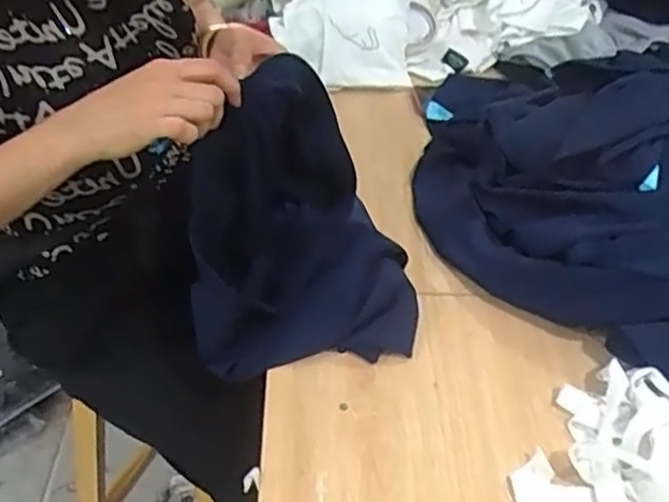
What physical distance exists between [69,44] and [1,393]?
3.240 ft

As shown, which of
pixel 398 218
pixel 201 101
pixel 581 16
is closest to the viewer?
pixel 201 101

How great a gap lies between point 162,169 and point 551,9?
673 millimetres

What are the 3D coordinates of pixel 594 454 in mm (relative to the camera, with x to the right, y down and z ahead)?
(219, 172, 594)

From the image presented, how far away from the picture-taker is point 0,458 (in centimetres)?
140.0

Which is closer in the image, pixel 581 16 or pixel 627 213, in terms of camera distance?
pixel 627 213

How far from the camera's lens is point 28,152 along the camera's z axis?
0.544m

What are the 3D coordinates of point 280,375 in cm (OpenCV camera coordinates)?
(-5.1, 11.7, 66.4)

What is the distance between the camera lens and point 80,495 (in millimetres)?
1364

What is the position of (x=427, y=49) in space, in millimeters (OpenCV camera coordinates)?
(147, -318, 1117)

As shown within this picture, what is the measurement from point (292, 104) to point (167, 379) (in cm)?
29.8

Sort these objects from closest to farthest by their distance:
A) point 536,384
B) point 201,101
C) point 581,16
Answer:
point 201,101 → point 536,384 → point 581,16

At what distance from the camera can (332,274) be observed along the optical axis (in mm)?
706

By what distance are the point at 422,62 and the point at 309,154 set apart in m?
0.456

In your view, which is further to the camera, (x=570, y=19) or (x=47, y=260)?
(x=570, y=19)

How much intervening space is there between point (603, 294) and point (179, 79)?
445 mm

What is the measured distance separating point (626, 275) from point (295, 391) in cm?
33.5

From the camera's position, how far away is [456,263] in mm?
790

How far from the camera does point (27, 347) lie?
2.517 feet

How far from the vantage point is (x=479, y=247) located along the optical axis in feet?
2.559

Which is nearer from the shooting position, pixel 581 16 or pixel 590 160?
pixel 590 160

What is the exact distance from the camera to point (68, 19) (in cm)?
61.3

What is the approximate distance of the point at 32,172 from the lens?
0.550 m
